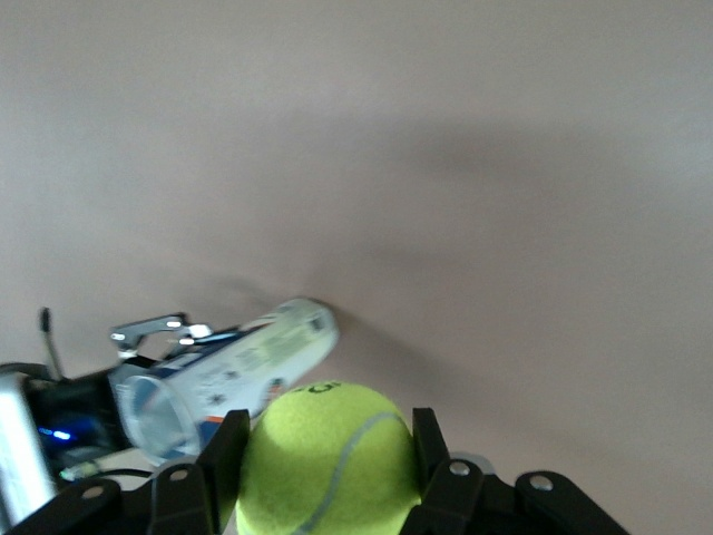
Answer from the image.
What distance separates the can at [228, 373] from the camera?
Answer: It's about 33 centimetres away.
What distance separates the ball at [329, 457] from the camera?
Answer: It's about 12 centimetres away.
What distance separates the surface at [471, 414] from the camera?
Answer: It's about 42 centimetres away.
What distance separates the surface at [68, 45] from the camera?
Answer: It's about 55 centimetres away.
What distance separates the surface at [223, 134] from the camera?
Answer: It's about 47 centimetres away.
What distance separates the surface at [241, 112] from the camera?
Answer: It's about 45 centimetres away.
